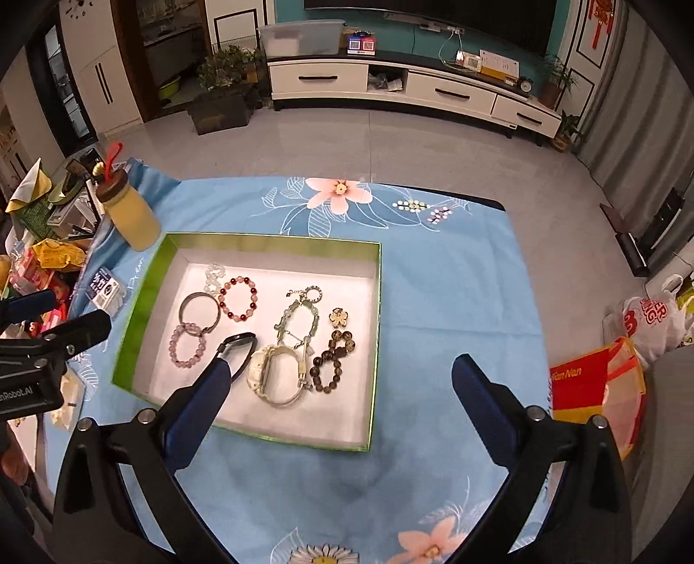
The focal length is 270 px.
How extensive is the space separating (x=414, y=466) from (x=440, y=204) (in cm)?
39.3

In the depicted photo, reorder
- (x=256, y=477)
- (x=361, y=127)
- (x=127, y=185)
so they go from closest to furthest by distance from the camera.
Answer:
(x=256, y=477), (x=127, y=185), (x=361, y=127)

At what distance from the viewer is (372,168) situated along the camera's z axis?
116.8 centimetres

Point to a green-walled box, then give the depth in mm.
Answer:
(143, 304), 256 mm

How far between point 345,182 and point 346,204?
0.150ft

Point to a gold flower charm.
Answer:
(339, 317)

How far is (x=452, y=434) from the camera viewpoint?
0.247m

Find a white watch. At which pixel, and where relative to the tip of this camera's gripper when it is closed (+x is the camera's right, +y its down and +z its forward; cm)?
(278, 375), offset (-7.3, 6.8, 15.0)

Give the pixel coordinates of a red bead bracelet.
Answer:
(237, 298)

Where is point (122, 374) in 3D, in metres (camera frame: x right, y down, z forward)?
(-0.249, 0.104, 0.210)

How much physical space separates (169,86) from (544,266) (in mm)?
3576

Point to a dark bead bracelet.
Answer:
(333,358)

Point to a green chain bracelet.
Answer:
(299, 323)

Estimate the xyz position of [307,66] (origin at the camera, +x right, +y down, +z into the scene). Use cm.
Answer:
(-21.3, -127.9, 119.3)

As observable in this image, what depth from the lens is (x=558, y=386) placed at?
1.579 feet

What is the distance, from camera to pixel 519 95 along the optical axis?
3.744 ft

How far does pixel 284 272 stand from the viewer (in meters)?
0.345

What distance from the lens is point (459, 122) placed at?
148.3 centimetres

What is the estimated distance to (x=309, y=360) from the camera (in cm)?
28.9

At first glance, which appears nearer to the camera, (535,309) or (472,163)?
(535,309)

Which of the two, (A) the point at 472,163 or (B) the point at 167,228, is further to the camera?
(A) the point at 472,163

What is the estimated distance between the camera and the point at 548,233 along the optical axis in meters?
1.028

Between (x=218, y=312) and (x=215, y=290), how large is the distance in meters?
0.034
